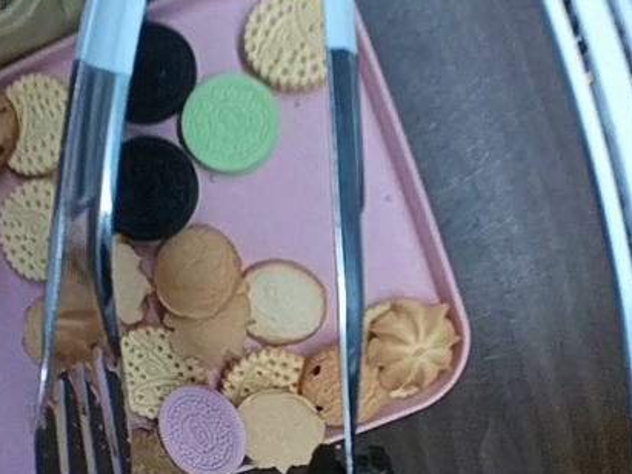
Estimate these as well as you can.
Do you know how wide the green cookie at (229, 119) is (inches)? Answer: 1.7 inches
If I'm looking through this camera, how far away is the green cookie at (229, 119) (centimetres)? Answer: 22.2 centimetres
